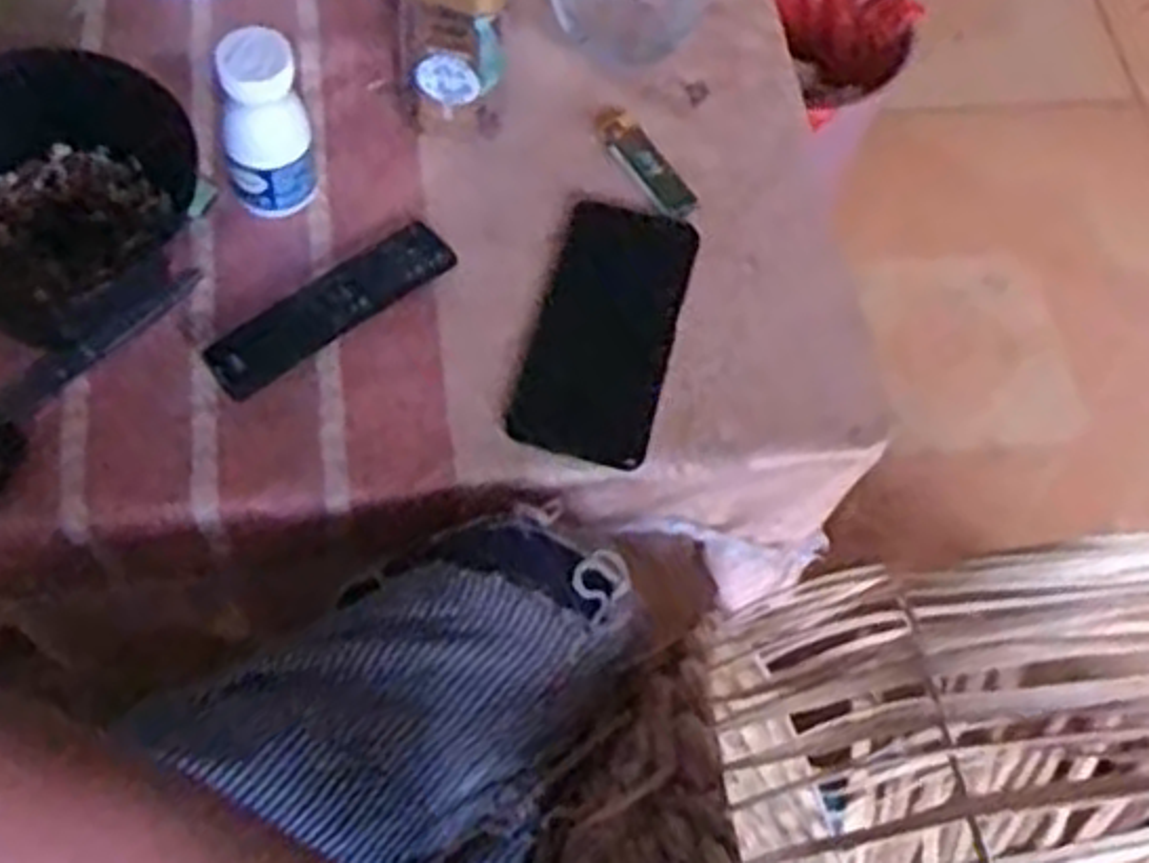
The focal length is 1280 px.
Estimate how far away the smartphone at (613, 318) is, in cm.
73.1
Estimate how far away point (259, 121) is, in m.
0.69
